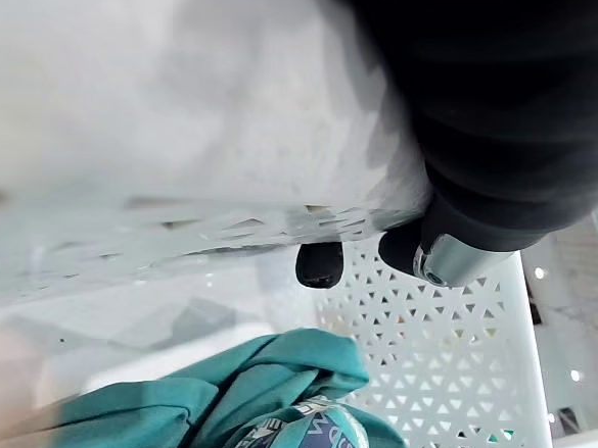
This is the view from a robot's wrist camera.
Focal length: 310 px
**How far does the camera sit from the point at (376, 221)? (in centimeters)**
9.6 cm

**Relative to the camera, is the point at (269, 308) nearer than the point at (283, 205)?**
nope

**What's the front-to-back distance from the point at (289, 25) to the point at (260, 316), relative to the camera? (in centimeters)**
16.9 cm

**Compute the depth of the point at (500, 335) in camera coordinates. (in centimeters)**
16.2 cm

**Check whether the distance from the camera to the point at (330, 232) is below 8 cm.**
nope

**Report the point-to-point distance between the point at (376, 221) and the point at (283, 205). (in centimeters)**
4.1 cm

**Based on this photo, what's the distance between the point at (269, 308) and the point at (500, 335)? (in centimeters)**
14.1 cm

